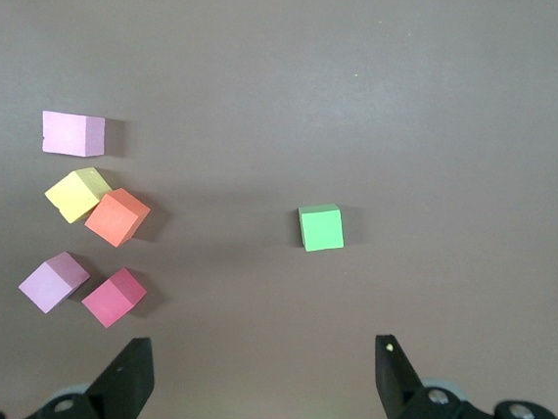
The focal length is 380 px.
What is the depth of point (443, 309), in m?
0.668
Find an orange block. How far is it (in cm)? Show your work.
Position in the image: (116, 216)
Endpoints: (103, 237), (132, 196)
Size in pixels = √((132 - 103)² + (237 - 196)²) = 50 px
Physical size ≈ 7.6 cm
Distance = focal length · physical size / size in pixels = 380 · 7.6 / 50 = 57.8 cm
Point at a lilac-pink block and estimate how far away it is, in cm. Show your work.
Position in the image: (60, 275)
Endpoints: (40, 265), (67, 296)
Size in pixels = √((67 - 40)² + (296 - 265)²) = 41 px
Physical size ≈ 6.3 cm
Distance = focal length · physical size / size in pixels = 380 · 6.3 / 41 = 58.4 cm
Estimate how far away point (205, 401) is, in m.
0.693
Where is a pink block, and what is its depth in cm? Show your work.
Position in the image: (75, 135)
Endpoints: (71, 155), (75, 115)
Size in pixels = √((75 - 71)² + (155 - 115)²) = 40 px
Physical size ≈ 5.9 cm
Distance = focal length · physical size / size in pixels = 380 · 5.9 / 40 = 56.0 cm
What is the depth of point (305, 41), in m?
0.588
